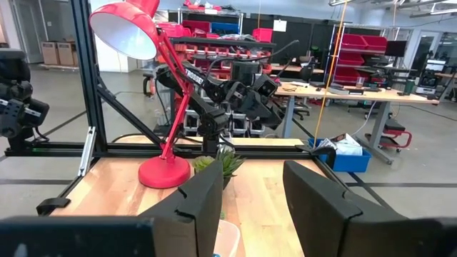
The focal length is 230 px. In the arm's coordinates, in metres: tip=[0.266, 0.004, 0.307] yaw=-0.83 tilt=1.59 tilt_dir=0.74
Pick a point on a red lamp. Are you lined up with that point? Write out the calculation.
Red lamp: at (123, 25)
Where the gripper would land if lowered straight down: below the image
Offset right in the image ≈ -0.203 m
Offset up in the image ≈ 0.352 m
Image right, in the arm's axes = (cos(yaw), sin(yaw)) = (cos(-0.83), sin(-0.83)) = (0.675, -0.738)
Image up, in the arm's axes = (-sin(yaw), cos(yaw)) = (0.738, 0.675)
Move = offset right * image right + offset up * image up = -0.203 * (0.675, -0.738) + 0.352 * (0.738, 0.675) = (0.123, 0.387) m
New position = tip + move = (0.266, 0.004) + (0.123, 0.387) = (0.389, 0.391) m
Length of the move = sqrt(0.123^2 + 0.387^2) = 0.406 m
Lined up (within 0.02 m)? 0.406 >= 0.02, so no
